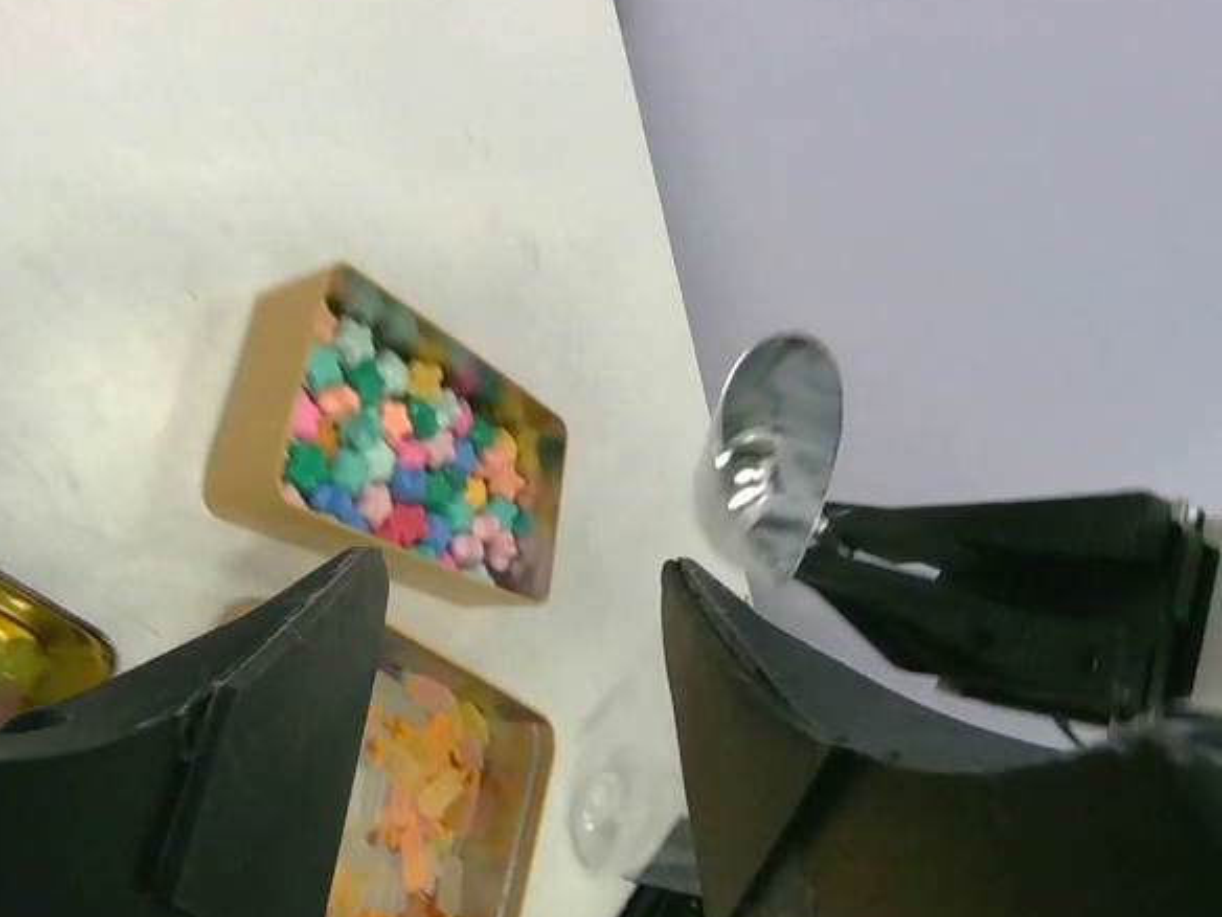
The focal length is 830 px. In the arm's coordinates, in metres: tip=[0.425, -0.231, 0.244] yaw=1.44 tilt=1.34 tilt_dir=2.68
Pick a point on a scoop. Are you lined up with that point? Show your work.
Scoop: at (779, 446)
Spot straight below the gripper: (29, 626)
Error right in the picture ≈ 0.112 m
Error up in the picture ≈ 0.054 m
Picture right, in the arm's axes = (cos(yaw), sin(yaw)) = (cos(1.44), sin(1.44)) = (0.130, 0.991)
Picture up, in the arm's axes = (-sin(yaw), cos(yaw)) = (-0.991, 0.130)
Move = error right × picture right + error up × picture up = 0.112 × (0.130, 0.991) + 0.054 × (-0.991, 0.130) = (-0.039, 0.118) m
Goal = tip + move = (0.425, -0.231) + (-0.039, 0.118) = (0.386, -0.113) m
Distance to move = √((-0.039)² + 0.118²) = 0.124 m
Lined up (within 0.02 m)? 0.124 ≥ 0.02, so no
